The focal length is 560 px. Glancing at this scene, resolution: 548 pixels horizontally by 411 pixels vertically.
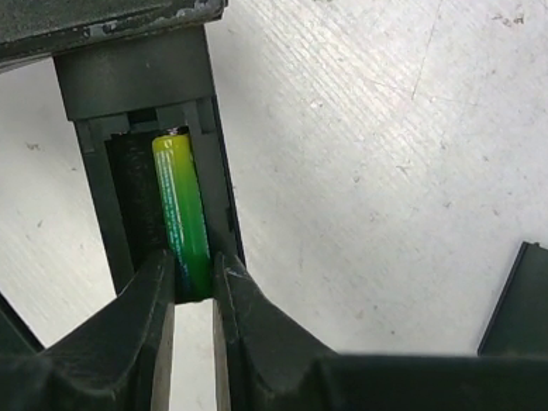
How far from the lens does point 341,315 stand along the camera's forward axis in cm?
26.0

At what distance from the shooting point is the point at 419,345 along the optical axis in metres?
0.258

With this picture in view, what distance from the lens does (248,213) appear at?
261 mm

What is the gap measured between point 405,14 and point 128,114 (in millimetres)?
158

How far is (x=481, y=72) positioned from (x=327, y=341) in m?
0.136

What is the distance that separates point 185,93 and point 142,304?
5.6cm

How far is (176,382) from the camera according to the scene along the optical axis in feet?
0.884

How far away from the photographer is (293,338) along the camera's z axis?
0.090 m

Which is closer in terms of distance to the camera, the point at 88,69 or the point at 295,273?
the point at 88,69

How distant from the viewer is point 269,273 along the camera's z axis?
0.262m

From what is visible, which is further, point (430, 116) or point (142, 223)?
point (430, 116)

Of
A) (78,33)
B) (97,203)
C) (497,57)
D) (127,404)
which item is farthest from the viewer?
(497,57)

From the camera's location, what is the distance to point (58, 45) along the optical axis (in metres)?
0.115

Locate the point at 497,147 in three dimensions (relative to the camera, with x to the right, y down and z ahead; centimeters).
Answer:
(9.5, -2.5, 24.9)

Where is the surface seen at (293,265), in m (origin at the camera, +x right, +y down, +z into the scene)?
(0.009, 0.028, 0.260)

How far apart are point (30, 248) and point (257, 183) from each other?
0.399ft

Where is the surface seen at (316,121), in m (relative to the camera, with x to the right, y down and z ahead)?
(0.019, -0.038, 0.255)

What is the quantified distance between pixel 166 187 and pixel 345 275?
13.9cm

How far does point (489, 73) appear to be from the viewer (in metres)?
0.248

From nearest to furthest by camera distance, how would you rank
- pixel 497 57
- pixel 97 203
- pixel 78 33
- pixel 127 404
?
pixel 127 404 < pixel 78 33 < pixel 97 203 < pixel 497 57

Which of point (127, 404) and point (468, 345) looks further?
point (468, 345)

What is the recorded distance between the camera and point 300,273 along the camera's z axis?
26.0 centimetres

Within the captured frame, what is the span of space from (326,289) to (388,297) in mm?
27
